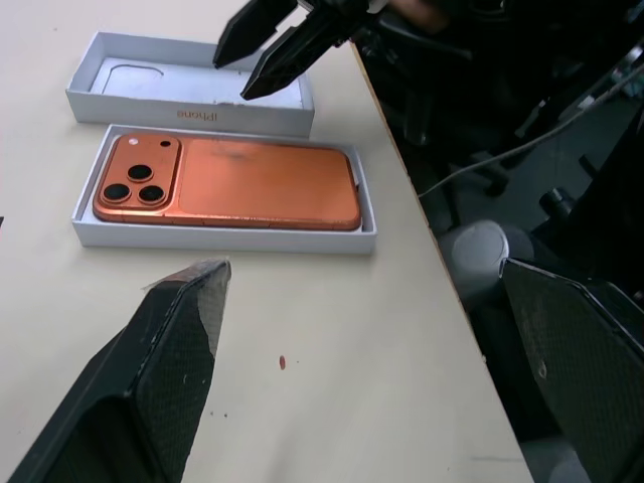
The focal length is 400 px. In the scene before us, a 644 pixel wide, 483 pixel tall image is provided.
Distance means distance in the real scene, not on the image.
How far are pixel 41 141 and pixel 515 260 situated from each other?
0.310 meters

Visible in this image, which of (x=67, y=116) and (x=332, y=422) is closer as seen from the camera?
(x=332, y=422)

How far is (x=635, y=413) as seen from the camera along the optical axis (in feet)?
0.199

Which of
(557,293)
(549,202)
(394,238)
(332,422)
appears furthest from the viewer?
(549,202)

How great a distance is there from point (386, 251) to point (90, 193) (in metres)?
0.196

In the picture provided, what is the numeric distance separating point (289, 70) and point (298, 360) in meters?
0.194

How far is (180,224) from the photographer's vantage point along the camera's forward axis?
23.7 cm

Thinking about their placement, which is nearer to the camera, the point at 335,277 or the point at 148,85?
the point at 335,277

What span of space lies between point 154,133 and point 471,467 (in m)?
0.280

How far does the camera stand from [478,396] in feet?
0.730

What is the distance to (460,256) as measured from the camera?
468 mm

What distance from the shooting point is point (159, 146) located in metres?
0.265

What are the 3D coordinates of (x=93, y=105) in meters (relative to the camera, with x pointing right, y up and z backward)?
(-0.164, 0.101, -0.286)

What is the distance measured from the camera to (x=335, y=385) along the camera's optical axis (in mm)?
209

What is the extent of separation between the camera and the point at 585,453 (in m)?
0.071

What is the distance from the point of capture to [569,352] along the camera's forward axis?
75 millimetres

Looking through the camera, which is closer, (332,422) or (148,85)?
(332,422)

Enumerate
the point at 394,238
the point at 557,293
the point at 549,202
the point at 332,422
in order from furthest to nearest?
the point at 549,202 → the point at 394,238 → the point at 332,422 → the point at 557,293

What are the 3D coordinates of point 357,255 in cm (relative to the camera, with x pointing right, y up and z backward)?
(2.6, -0.8, -26.7)

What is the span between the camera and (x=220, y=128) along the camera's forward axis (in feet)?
1.001

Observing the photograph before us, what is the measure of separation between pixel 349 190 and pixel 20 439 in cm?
22.1

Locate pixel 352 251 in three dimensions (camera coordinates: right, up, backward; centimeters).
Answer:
(2.2, -0.5, -26.5)

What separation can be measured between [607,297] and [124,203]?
234mm
